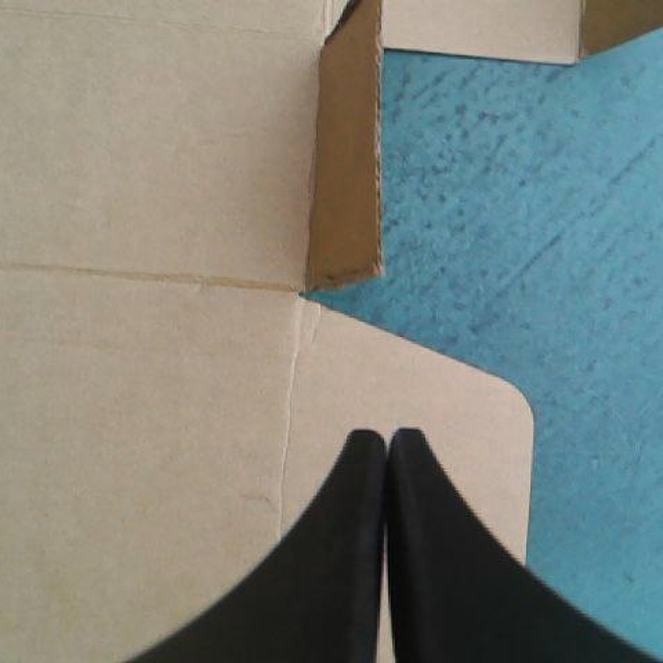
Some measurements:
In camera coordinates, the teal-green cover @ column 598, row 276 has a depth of 11.0 inches.
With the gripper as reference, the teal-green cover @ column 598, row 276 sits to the right.
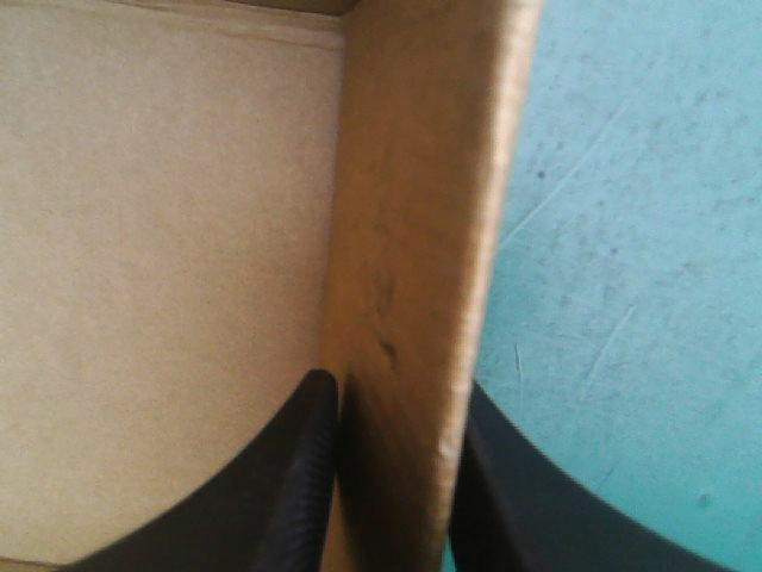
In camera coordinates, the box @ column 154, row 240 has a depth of 6.7 inches.
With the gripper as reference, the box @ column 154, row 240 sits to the left.
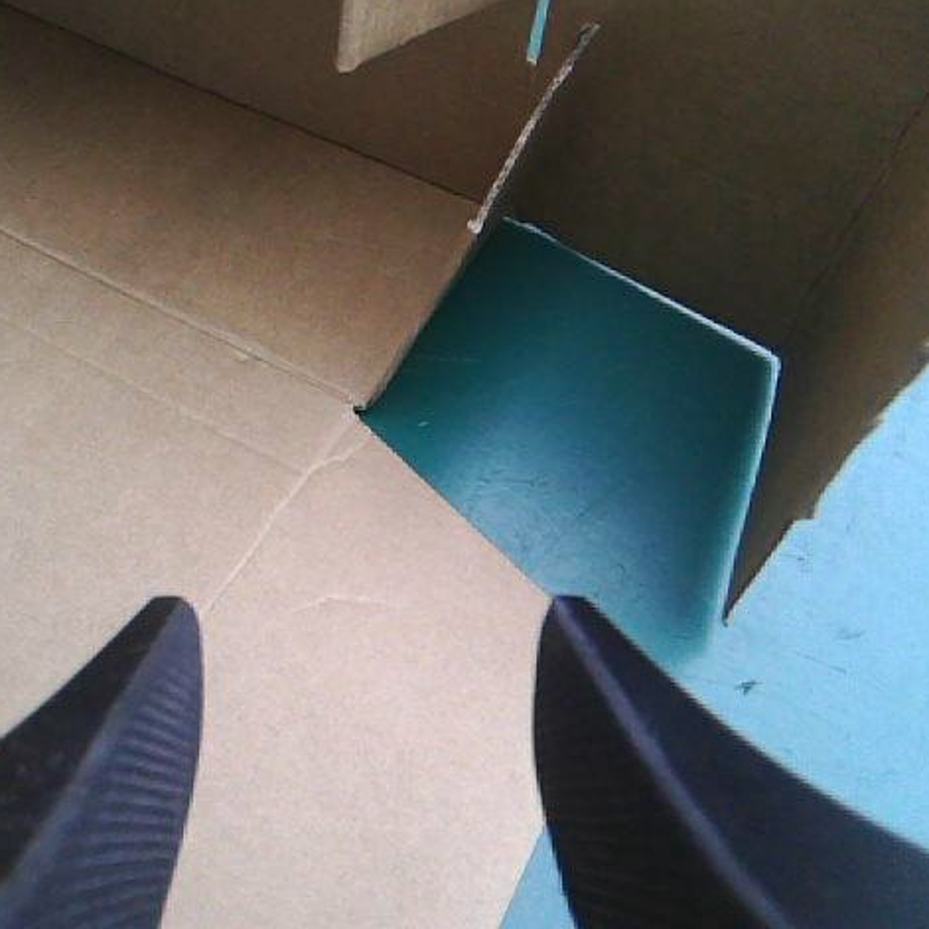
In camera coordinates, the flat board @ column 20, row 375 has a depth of 11.8 inches.
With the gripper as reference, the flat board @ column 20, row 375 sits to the left.
